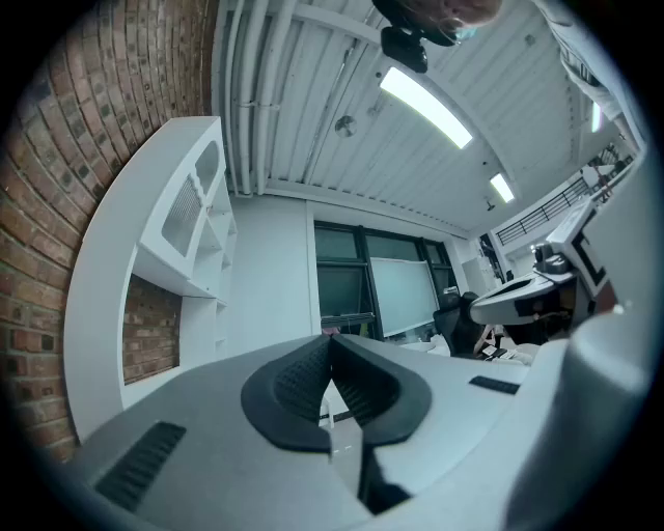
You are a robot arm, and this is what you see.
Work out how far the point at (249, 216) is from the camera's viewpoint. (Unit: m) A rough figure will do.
1.66
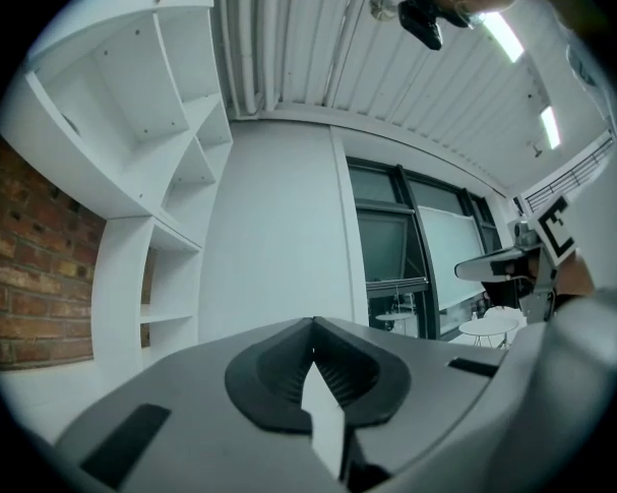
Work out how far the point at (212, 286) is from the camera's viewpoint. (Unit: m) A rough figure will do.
0.78
